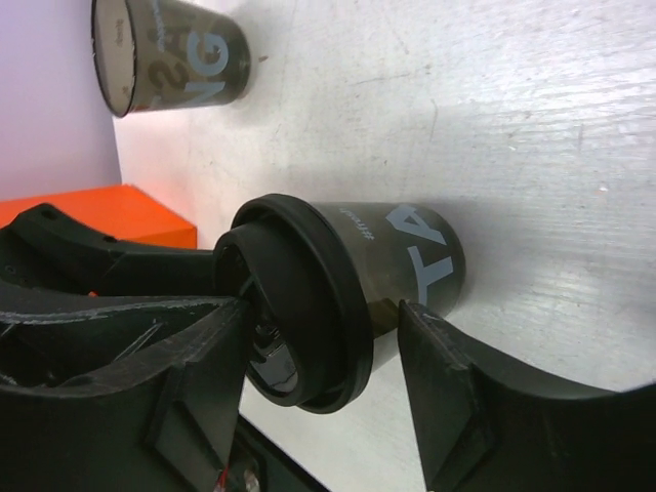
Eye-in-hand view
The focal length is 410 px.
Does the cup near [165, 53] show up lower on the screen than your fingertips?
No.
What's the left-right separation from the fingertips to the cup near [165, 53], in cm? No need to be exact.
That's 10 cm left.
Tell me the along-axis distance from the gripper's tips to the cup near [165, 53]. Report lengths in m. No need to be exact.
The cup near [165, 53]: 0.17 m.
